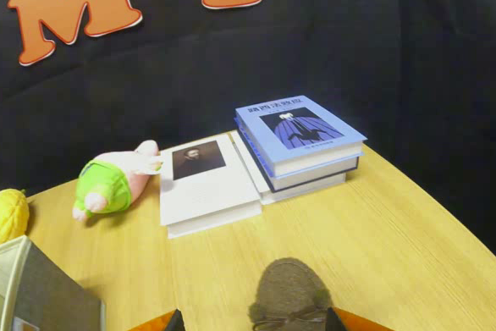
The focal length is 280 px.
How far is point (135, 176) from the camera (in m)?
0.466
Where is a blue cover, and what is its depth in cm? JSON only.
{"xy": [293, 127], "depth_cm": 46.3}
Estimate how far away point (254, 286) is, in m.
0.338
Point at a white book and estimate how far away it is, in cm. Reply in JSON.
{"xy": [210, 199], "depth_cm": 43.5}
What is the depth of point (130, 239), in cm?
43.0
